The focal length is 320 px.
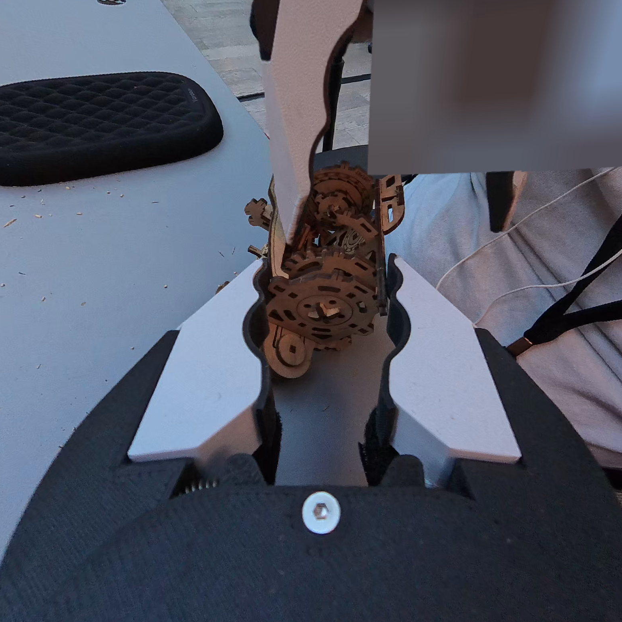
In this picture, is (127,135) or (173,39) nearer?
(127,135)

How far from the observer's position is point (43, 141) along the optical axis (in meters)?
0.23

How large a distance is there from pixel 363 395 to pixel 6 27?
22.13 inches

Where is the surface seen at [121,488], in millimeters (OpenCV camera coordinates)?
(-33, 31, 62)

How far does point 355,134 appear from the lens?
1.58 m

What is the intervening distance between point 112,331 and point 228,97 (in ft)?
0.88

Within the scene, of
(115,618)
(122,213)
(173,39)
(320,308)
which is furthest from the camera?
(173,39)

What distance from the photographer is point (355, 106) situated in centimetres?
173.9

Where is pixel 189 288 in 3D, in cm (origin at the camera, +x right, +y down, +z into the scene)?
(-7.4, -1.6, 20.1)

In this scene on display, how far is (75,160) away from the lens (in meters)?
0.23

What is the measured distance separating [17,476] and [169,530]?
0.14 metres

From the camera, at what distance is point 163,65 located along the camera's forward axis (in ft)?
1.13

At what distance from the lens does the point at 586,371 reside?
7.91 inches

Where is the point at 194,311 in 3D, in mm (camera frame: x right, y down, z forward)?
(-67, -2, 194)

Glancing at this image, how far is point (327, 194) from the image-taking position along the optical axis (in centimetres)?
17.0

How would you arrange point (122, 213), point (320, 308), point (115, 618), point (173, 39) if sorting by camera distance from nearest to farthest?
point (115, 618) < point (320, 308) < point (122, 213) < point (173, 39)

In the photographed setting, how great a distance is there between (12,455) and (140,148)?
20.8 cm

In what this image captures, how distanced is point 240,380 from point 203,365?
0.038 ft

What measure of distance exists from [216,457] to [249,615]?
0.03 m

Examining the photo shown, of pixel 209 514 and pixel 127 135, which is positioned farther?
pixel 127 135

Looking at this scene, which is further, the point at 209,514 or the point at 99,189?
the point at 99,189

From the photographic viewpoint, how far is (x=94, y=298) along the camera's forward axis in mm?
194

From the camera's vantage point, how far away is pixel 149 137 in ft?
0.81
